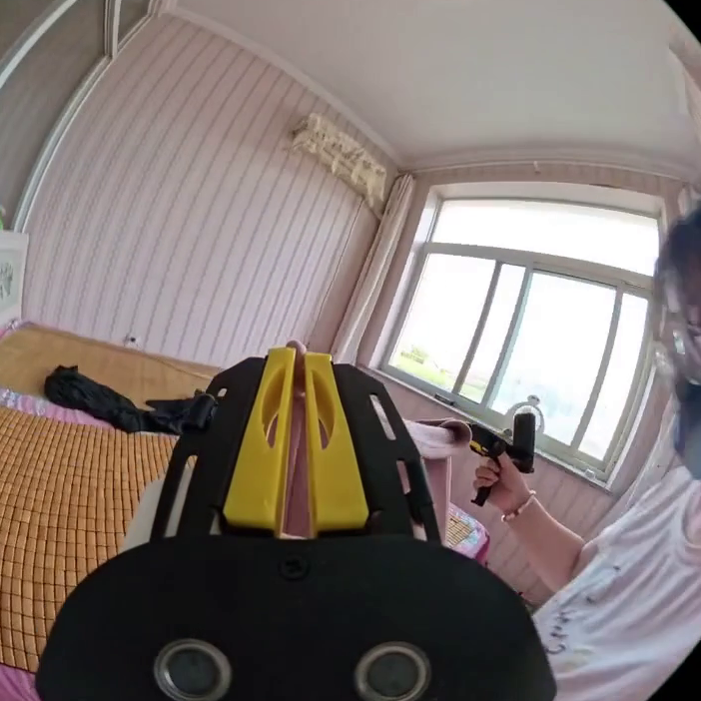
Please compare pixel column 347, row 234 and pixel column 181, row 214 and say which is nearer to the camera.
Pixel column 181, row 214.
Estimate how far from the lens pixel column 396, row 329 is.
2.89 meters.
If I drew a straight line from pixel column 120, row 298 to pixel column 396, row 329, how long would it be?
2.53 meters.
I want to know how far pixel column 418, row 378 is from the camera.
2.59 meters.
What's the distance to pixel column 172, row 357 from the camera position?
2.00 meters.
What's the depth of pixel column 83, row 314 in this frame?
1.43 meters.
